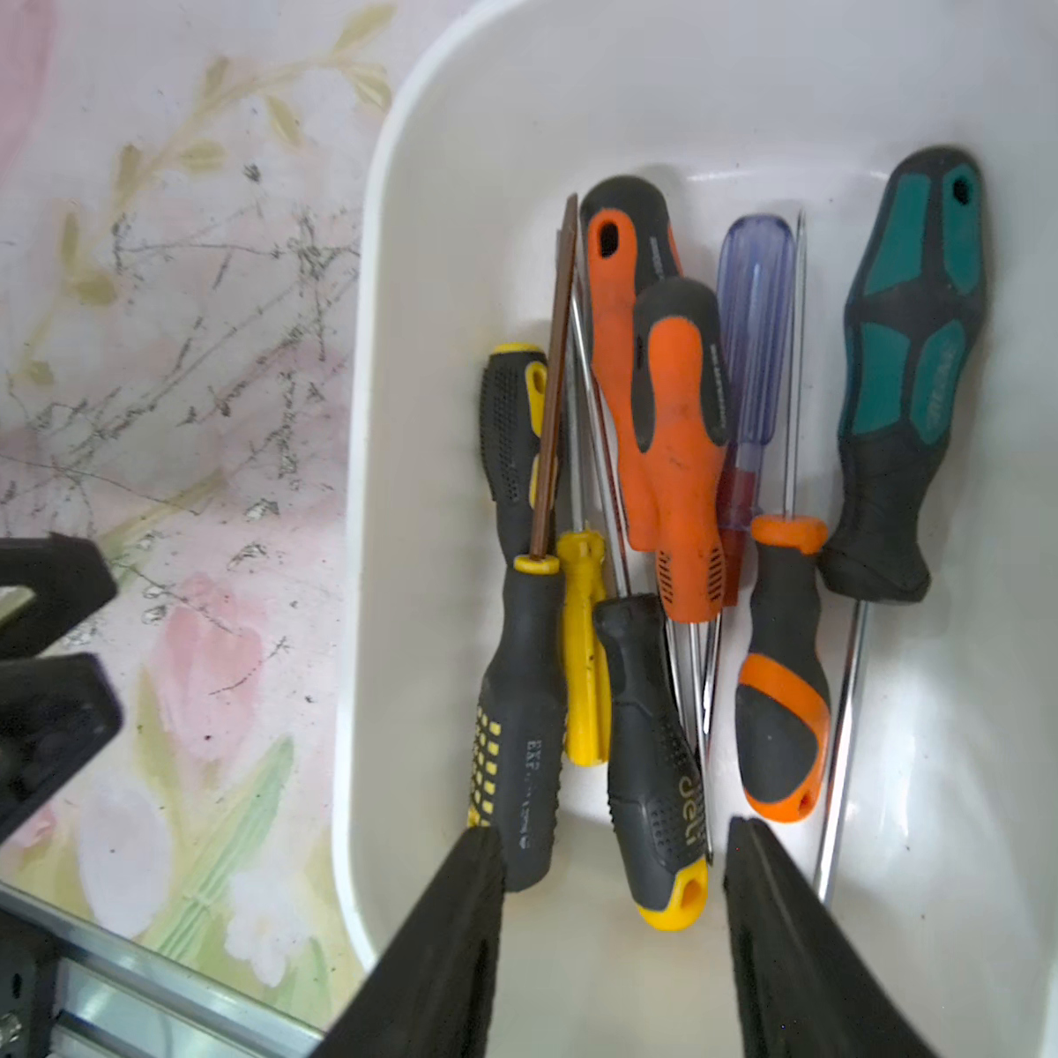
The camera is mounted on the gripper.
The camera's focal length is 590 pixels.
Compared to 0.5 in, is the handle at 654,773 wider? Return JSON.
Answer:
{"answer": true}
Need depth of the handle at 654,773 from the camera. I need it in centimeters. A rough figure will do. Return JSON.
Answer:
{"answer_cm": 17}
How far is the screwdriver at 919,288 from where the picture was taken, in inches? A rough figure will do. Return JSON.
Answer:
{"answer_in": 6}
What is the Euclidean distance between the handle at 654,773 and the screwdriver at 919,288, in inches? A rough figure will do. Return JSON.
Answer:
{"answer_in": 5}
